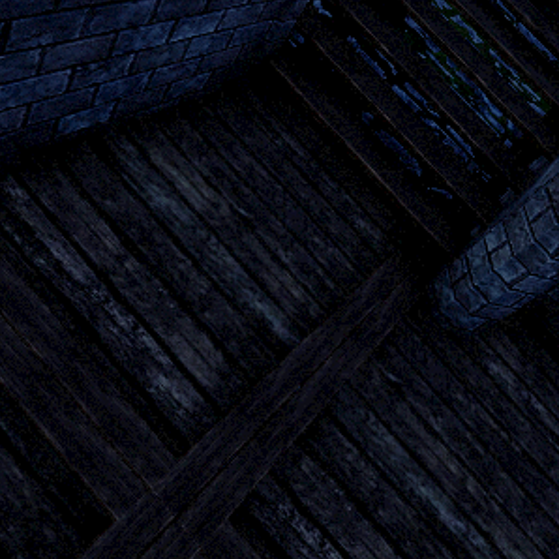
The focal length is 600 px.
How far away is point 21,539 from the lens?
8.51 feet

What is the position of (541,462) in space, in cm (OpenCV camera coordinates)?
(171, 117, 388)

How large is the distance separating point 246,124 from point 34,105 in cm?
153

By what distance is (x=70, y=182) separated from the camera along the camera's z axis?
339 cm

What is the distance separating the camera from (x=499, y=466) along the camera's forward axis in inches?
146

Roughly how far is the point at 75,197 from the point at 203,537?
5.85 feet

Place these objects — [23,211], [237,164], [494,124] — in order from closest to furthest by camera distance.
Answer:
[23,211] < [237,164] < [494,124]

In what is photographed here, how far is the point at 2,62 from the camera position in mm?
2593

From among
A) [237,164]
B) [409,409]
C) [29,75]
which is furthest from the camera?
[237,164]

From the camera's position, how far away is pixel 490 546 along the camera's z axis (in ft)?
11.2

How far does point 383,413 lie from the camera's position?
354cm

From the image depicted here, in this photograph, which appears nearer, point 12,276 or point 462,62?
point 12,276

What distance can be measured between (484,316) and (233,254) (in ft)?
5.55

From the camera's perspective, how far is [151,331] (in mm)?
3200

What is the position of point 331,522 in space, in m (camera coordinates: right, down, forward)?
(0.28, 1.15, 3.11)

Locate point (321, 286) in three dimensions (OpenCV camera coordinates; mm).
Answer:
(282, 21, 3790)

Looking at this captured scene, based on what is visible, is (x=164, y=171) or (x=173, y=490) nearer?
(x=173, y=490)

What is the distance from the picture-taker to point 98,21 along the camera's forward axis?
9.00ft

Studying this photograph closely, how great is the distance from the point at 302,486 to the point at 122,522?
0.85 metres

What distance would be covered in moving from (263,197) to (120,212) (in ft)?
3.02

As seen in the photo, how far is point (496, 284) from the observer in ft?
11.9

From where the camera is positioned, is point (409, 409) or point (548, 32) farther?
point (548, 32)

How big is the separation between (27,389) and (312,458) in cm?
136
